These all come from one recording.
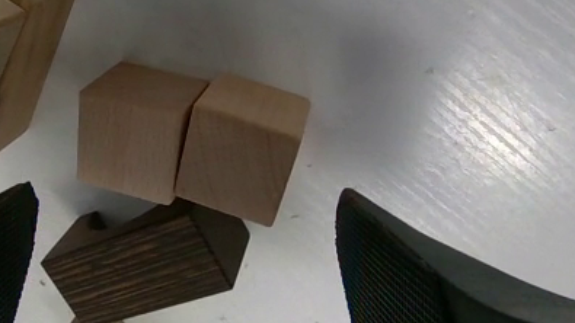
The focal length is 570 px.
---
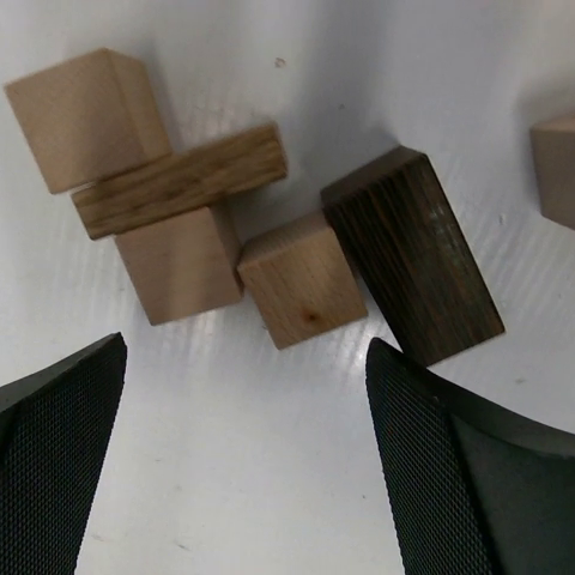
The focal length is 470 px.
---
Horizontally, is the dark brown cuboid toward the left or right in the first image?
left

